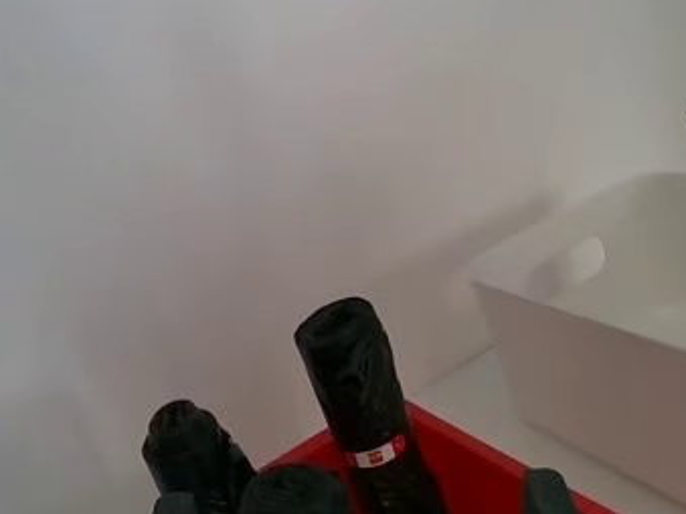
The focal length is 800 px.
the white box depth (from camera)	42.9 cm
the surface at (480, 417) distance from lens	58.0 cm
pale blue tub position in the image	no pale blue tub in view
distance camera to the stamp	can't see any stamp
